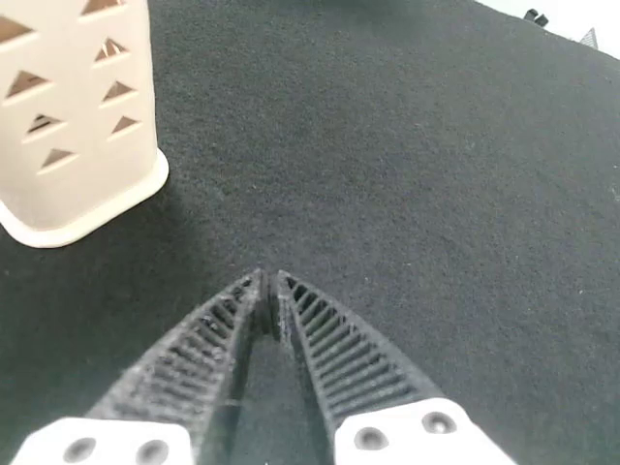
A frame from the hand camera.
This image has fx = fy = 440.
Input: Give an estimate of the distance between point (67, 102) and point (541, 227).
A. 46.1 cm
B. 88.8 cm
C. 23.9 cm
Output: C. 23.9 cm
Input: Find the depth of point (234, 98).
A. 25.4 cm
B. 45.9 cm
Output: A. 25.4 cm
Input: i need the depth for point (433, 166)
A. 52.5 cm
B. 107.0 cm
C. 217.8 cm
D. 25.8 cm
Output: D. 25.8 cm
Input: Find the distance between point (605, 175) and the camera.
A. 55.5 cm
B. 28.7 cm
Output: B. 28.7 cm
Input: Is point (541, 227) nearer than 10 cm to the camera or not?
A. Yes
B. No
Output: B. No
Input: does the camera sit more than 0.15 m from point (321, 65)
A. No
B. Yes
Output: B. Yes
